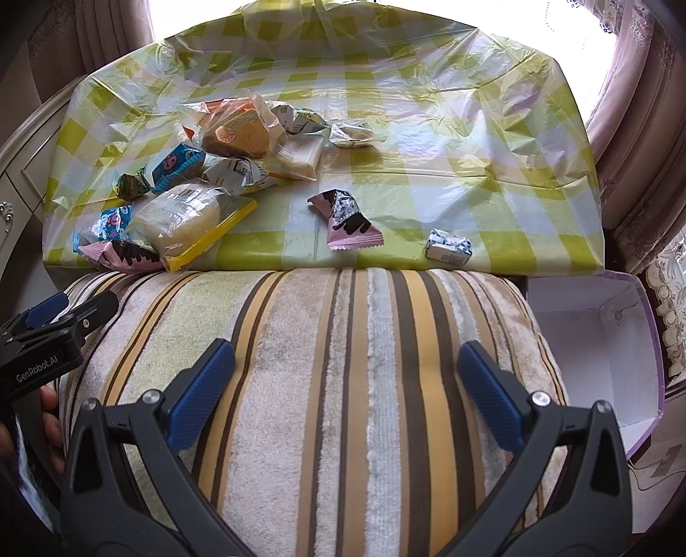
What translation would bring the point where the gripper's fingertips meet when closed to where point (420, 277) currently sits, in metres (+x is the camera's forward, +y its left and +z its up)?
(0.026, -0.043, 0.030)

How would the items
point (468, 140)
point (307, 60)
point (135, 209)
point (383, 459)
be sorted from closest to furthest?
point (383, 459) < point (135, 209) < point (468, 140) < point (307, 60)

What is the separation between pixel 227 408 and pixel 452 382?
96 mm

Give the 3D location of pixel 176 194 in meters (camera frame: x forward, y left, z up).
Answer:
(0.182, 0.144, 0.061)

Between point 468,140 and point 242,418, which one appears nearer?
point 242,418

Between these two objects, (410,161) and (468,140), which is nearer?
(410,161)

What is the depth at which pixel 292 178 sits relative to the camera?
0.795ft

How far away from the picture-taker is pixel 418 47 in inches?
17.06

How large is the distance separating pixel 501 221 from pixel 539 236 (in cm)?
4.8

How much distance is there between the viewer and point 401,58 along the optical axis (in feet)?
1.46

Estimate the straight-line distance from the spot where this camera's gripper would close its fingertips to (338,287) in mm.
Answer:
29

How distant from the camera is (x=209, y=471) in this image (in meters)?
0.07

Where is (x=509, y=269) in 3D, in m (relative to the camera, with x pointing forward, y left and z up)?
(0.199, -0.142, -0.002)

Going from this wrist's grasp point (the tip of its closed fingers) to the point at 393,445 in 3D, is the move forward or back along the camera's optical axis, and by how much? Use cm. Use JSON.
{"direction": "back", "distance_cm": 4.8}

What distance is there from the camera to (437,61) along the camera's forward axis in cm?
40.1

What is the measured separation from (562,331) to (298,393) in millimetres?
387

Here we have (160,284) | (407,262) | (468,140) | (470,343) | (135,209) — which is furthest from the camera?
(468,140)

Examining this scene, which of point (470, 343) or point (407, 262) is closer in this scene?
point (470, 343)

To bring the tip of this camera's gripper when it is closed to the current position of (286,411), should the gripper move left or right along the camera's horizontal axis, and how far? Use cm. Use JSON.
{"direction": "left", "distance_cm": 2.4}

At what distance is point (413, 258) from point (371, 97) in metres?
0.31

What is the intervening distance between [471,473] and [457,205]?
0.22 metres

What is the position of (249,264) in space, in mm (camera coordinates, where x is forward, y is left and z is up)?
(195, 75, 2)

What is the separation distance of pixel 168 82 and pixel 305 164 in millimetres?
519

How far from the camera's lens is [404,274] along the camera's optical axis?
15.9 cm

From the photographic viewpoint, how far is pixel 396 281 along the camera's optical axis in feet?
0.48

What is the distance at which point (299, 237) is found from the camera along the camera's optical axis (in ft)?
0.67

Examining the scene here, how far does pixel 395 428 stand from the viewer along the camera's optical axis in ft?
0.28
